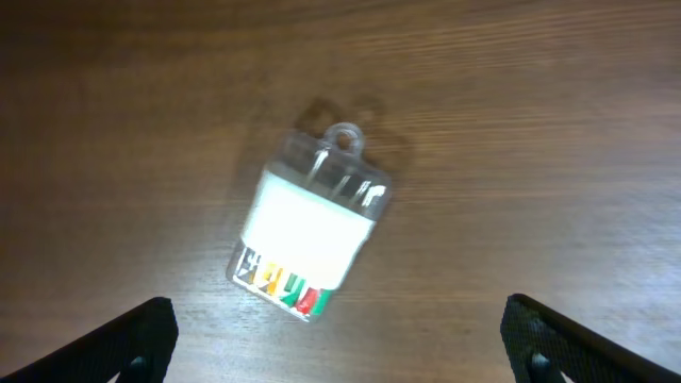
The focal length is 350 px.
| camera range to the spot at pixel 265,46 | 20.3 cm |
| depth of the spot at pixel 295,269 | 21.0 cm |
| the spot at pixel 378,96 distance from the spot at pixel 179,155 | 13.9 cm |
